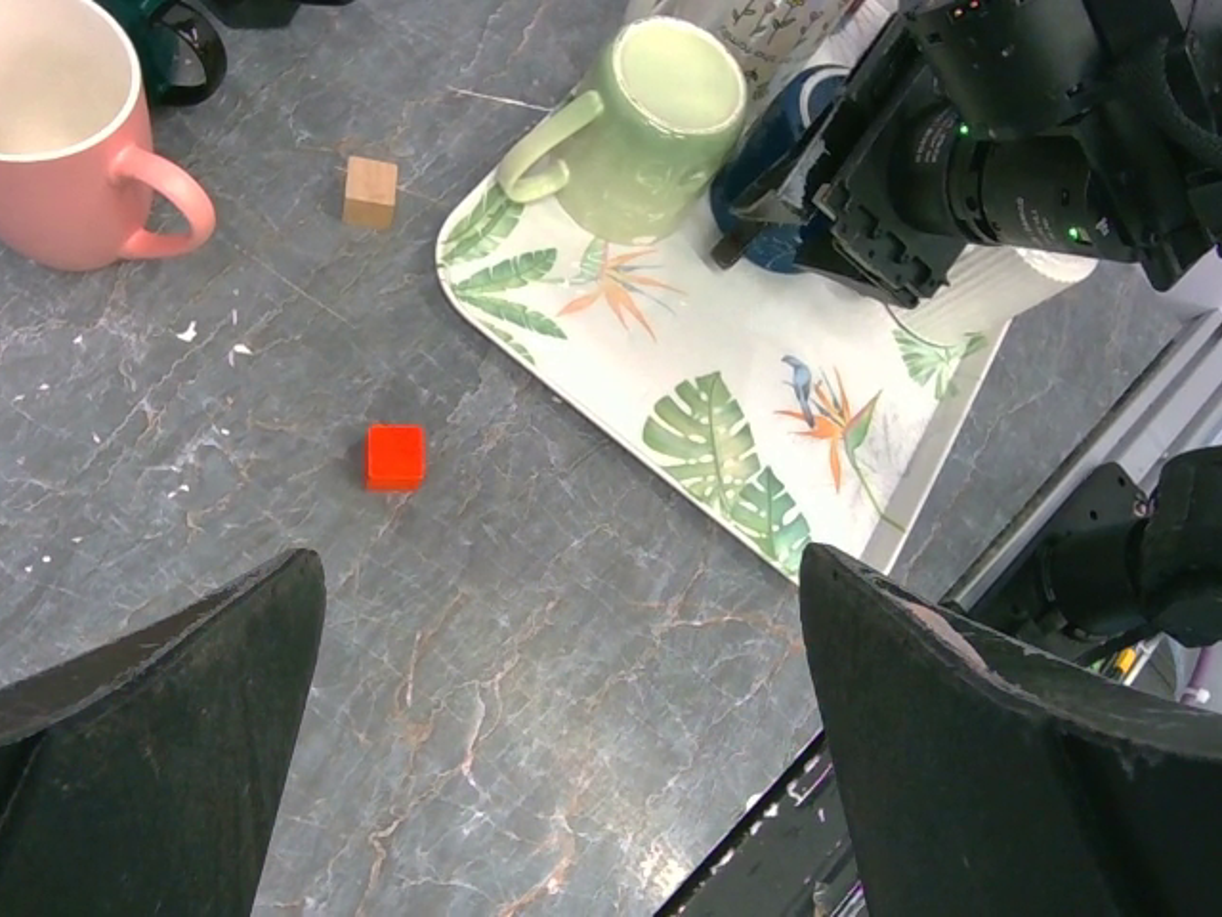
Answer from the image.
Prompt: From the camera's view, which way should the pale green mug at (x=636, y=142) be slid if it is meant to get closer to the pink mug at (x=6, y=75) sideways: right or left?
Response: Left.

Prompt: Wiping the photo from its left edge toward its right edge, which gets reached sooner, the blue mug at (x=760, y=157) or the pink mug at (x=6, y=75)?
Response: The pink mug.

